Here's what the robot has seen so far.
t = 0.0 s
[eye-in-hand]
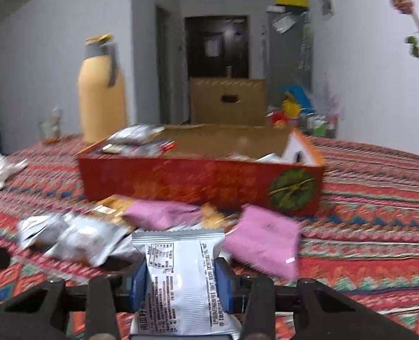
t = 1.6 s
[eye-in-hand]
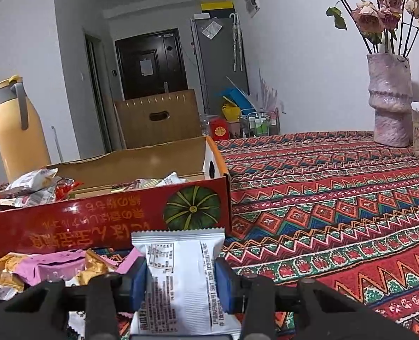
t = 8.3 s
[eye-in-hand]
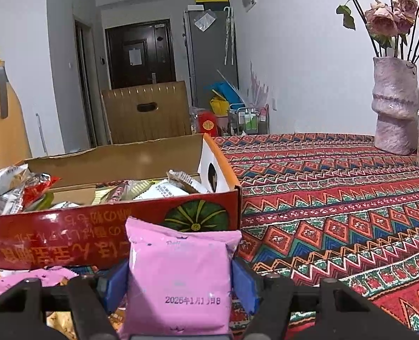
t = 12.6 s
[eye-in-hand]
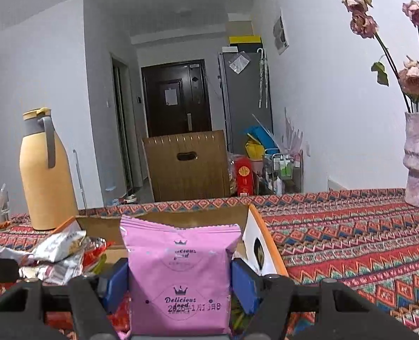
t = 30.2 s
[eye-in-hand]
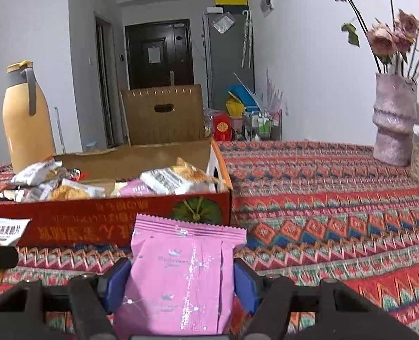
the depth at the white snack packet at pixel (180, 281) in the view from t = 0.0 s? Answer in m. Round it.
0.12 m.
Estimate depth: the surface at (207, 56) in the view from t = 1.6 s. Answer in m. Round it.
2.91 m.
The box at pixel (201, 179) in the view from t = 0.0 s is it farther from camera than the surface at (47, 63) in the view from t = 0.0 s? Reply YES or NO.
NO.
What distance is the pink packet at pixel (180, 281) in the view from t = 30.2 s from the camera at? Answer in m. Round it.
0.12 m.
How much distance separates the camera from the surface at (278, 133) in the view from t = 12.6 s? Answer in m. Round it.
2.77 m.
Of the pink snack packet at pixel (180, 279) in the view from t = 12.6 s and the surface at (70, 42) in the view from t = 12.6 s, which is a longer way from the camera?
The surface at (70, 42) in the view from t = 12.6 s.
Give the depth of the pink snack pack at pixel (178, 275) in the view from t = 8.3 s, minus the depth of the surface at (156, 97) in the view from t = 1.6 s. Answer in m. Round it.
-1.13 m.
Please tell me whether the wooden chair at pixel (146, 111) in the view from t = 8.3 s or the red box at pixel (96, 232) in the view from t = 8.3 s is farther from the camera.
The wooden chair.
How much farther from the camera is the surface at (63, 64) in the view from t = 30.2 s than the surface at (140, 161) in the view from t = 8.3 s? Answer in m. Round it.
1.98 m.
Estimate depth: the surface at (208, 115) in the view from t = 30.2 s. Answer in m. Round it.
2.04 m.
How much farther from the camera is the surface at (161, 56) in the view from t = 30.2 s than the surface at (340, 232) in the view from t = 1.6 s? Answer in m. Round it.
4.28 m.
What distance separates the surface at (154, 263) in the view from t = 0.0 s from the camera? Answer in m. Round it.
0.13 m.
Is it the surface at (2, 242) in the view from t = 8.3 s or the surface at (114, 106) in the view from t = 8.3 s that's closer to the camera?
The surface at (2, 242) in the view from t = 8.3 s.
